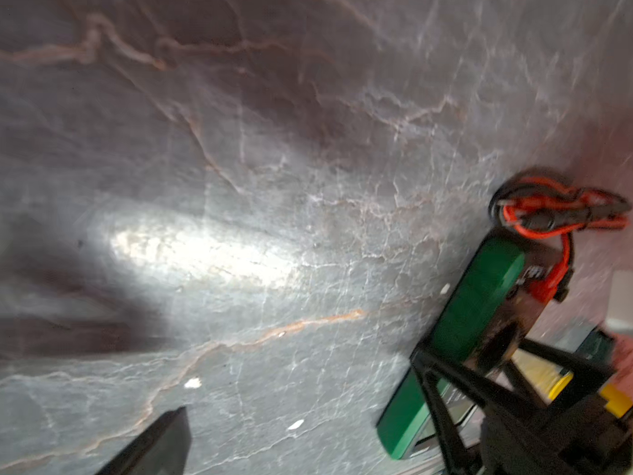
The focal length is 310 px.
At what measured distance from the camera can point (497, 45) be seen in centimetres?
11.5

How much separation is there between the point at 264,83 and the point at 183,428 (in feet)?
0.32

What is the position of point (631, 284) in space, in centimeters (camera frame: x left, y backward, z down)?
(-14.5, -13.3, 2.0)

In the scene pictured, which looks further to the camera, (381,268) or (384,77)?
(381,268)

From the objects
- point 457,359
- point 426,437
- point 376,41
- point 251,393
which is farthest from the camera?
point 426,437

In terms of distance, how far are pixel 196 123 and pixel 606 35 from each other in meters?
0.19

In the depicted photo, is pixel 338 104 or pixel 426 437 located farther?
pixel 426 437

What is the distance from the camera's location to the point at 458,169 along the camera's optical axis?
137 millimetres

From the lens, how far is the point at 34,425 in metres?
0.10

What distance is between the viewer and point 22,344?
3.47 inches

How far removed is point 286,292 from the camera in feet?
0.41

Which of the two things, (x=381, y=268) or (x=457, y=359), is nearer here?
(x=381, y=268)

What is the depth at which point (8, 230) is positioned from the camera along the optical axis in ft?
0.25

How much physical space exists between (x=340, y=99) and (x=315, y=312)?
0.272 ft

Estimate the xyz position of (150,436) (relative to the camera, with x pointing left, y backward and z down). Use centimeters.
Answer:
(4.3, -8.1, 4.9)

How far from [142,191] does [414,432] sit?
0.717ft

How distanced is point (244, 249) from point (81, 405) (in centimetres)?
7.3

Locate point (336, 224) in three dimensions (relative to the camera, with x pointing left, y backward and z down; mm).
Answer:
(-8, -120, -5)

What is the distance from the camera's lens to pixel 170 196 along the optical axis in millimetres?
88

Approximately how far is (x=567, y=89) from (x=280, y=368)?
7.39 inches

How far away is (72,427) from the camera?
0.354ft

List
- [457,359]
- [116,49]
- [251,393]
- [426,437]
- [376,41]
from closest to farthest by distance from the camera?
[116,49] < [376,41] < [251,393] < [457,359] < [426,437]

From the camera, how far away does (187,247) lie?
3.81 inches
